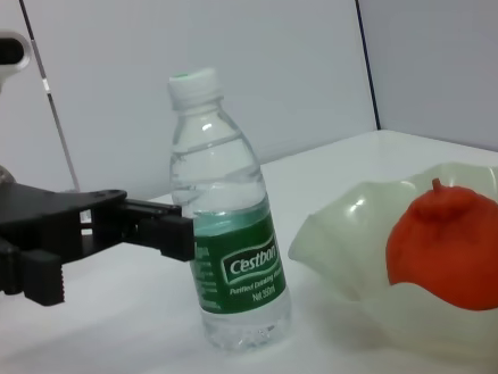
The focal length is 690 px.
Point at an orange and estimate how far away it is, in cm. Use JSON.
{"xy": [459, 247], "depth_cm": 42.2}
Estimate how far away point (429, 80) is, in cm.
80.7
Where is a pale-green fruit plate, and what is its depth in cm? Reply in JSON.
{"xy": [351, 237], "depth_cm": 49.8}
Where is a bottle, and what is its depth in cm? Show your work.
Position in the image: (232, 247)
Edge pixels: (189, 73), (257, 346)
Apparent size = √((257 - 189)² + (346 - 73)²) = 281 px
Actual size ≈ 17.6 cm
Distance from the camera = focal length · actual size / apparent size = 690 · 17.6 / 281 = 43.2 cm
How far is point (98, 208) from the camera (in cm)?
33.5
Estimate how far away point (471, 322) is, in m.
0.343
